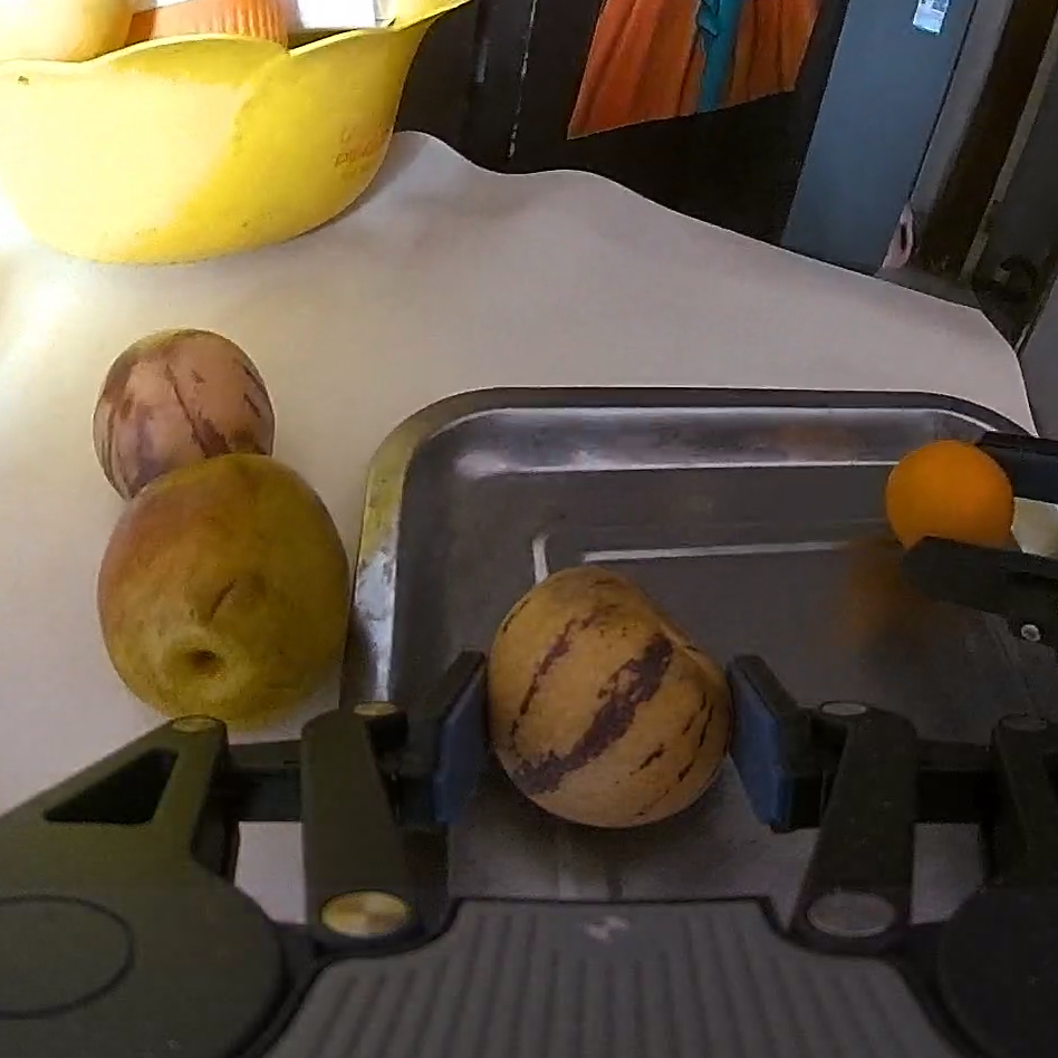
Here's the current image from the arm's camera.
the striped melon at (609, 714) grasp width:
0.044 meters
the yellow bowl at (169, 150) ↔ the striped melon at (609, 714) distance:
0.220 meters
the striped melon at (609, 714)/the yellow bowl at (169, 150) farther from lens:
the yellow bowl
